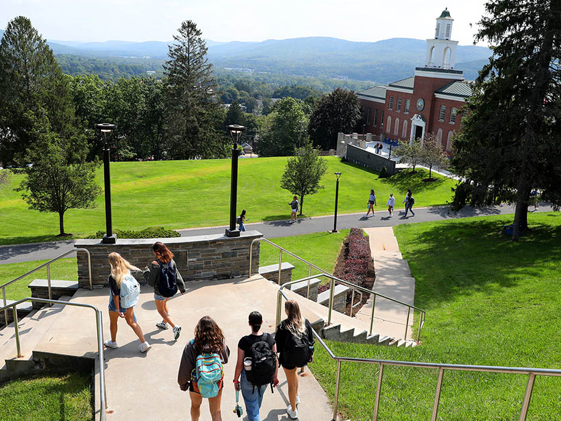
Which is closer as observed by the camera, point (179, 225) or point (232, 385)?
point (232, 385)

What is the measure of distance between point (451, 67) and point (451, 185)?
84.1ft

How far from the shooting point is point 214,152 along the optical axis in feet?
190

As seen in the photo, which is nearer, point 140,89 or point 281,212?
point 281,212

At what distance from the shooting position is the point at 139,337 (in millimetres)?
7523

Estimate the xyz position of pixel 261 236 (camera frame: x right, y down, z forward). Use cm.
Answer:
(-43, 61, 1095)

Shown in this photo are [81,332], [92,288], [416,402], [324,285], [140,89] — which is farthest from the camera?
[140,89]

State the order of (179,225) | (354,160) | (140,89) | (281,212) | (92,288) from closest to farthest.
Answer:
1. (92,288)
2. (179,225)
3. (281,212)
4. (354,160)
5. (140,89)

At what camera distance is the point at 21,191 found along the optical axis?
105ft

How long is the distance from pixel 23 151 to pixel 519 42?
134 ft

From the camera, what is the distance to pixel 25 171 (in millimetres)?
22210

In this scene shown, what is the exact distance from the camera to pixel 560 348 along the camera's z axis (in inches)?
321

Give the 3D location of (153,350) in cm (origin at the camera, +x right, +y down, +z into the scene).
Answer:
(-202, 223, 755)

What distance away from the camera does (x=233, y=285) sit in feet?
33.6

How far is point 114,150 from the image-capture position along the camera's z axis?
54.3 metres

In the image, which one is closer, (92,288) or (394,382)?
(394,382)

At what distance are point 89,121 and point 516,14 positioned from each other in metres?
51.3

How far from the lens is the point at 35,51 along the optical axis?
4391cm

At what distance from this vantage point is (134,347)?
7.64 metres

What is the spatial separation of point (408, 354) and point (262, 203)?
23.3 metres

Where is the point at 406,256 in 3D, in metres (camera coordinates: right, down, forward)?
(5.09, 1.86, 18.45)

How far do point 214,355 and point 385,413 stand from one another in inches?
96.2

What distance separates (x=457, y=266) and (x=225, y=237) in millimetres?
9396
